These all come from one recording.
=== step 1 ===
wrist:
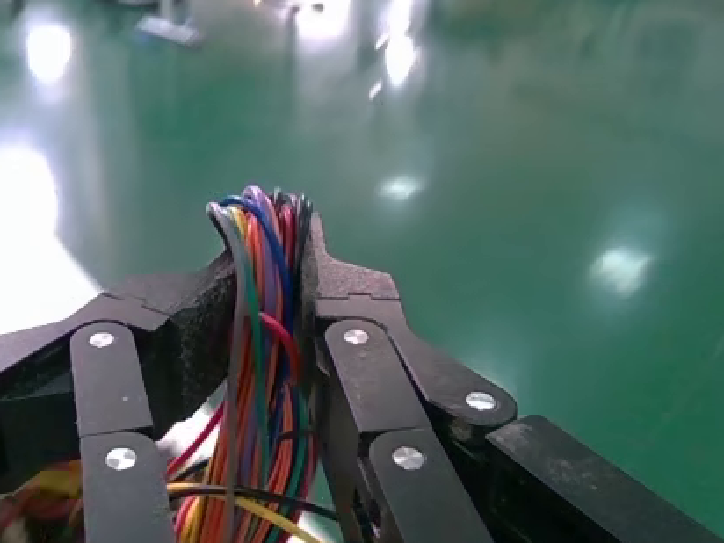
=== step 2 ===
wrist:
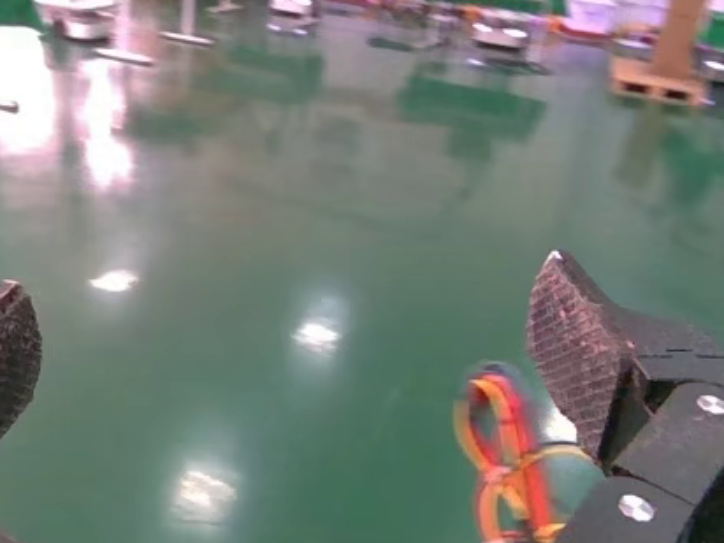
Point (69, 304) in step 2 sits 218cm from the camera.
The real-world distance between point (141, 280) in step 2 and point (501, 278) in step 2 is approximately 118cm.
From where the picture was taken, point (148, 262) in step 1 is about 203cm away.
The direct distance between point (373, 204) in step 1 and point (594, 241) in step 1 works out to 62cm.
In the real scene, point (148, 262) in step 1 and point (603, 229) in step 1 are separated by 126cm, point to point.
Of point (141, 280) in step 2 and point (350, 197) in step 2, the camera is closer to point (141, 280) in step 2.
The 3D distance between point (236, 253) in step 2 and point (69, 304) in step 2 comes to 60cm.
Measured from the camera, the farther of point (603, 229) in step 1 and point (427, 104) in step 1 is point (427, 104) in step 1.
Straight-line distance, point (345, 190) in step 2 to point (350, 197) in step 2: 7cm.
